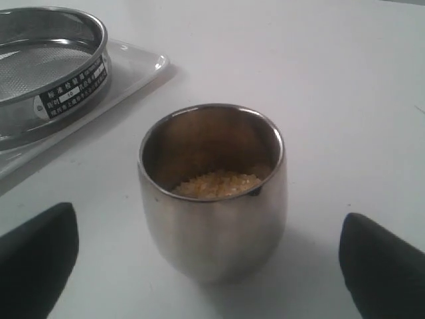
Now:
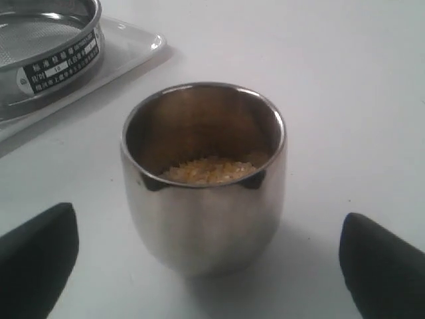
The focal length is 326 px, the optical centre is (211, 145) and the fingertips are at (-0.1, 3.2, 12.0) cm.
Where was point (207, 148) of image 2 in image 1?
[214, 162]
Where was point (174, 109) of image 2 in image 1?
[183, 130]
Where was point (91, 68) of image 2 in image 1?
[101, 91]
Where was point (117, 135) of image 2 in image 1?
[133, 157]
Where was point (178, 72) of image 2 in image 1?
[183, 89]
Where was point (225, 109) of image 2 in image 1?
[229, 127]
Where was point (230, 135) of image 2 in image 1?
[234, 150]
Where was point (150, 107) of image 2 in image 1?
[162, 129]
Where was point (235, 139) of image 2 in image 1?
[239, 154]
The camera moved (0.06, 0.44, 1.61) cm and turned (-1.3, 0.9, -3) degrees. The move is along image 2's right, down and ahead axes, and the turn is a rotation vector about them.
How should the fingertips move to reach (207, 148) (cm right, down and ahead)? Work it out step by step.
Same point in image 1: (214, 162)
Lens distortion: small
Corrected for the turn = (214, 162) rotated by (1.3, -0.9, 3) degrees = (208, 155)
Disparity in y = 155 - 148 = 7 px, too small to triangulate
Depth by eye ≈ 17.9 cm
Right of the camera = (x - centre x) * depth / focal length = (207 - 211) * 17.9 / 326 = -0.2 cm
Down from the camera = (y - centre y) * depth / focal length = (148 - 145) * 17.9 / 326 = 0.2 cm
Offset = (right, down, depth) - fingertips = (-0.2, 0.2, 17.9) - (-0.1, 3.2, 12.0) = (-0.1, -3.0, 5.9) cm
Between the fingers? no
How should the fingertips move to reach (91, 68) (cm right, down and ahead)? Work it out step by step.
Same point in image 1: (101, 91)
Lens distortion: small
Corrected for the turn = (101, 91) rotated by (1.3, -0.9, 3) degrees = (98, 77)
Disparity in y = 77 - 68 = 9 px, too small to triangulate
Depth by eye ≈ 30.7 cm
Right of the camera ≈ -11.2 cm
Down from the camera ≈ -7.1 cm
Offset = (right, down, depth) - fingertips = (-11.2, -7.1, 30.7) - (-0.1, 3.2, 12.0) = (-11.1, -10.3, 18.7) cm
Between the fingers? no
